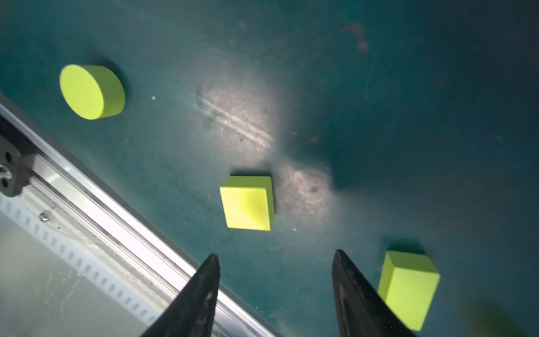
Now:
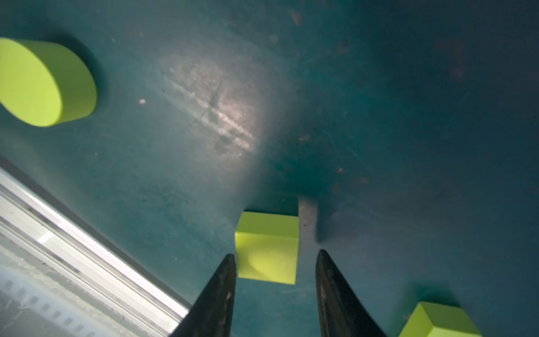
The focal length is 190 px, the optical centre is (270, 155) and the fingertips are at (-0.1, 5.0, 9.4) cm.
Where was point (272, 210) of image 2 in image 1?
[251, 173]
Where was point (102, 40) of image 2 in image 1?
[127, 60]
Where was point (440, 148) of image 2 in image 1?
[365, 106]
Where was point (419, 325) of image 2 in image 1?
[388, 271]
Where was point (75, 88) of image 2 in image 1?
[111, 93]
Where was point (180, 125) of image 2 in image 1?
[179, 112]
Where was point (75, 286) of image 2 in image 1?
[116, 255]
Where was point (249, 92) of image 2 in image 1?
[221, 81]
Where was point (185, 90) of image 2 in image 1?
[180, 85]
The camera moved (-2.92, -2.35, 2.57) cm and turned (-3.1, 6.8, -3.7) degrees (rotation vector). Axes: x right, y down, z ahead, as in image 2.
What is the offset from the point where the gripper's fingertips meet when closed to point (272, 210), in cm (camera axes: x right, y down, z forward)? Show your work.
Same point in image 1: (251, 173)
Lens distortion: small
Without the rotation = (251, 173) rotated by (3.1, -6.8, 3.7) degrees = (227, 161)
Disparity in y = 161 − 210 = -49 px
Pixels from centre = 161 − 155 = 6 px
Depth = (focal length × move down − pixels from centre × move ahead) / disparity = (190 × (-2.35) − 6 × 2.57) / (-49) = (-446.5 − 15.42) / (-49) = -461.92 / (-49) = 9.4 cm
Right of the camera = (x − centre x) × depth / focal length = (272 − 270) × 9.4 / 190 = 0.1 cm
Down from the camera = (y − centre y) × depth / focal length = (210 − 155) × 9.4 / 190 = 2.7 cm
Offset = (right, down, depth) − fingertips = (0.1, 2.7, 9.4) − (-0.1, 5.0, 9.4) = (0.2, -2.3, 0.0) cm
Between the fingers? no
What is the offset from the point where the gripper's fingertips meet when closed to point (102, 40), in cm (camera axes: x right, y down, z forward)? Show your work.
Same point in image 1: (127, 60)
Lens distortion: small, but non-square pixels can throw off triangulation
Depth ≈ 7.6 cm
Right of the camera ≈ -6.8 cm
Down from the camera ≈ -4.3 cm
Offset = (right, down, depth) − fingertips = (-6.8, -4.3, 7.6) − (-0.1, 5.0, 9.4) = (-6.7, -9.3, -1.8) cm
Between the fingers? no
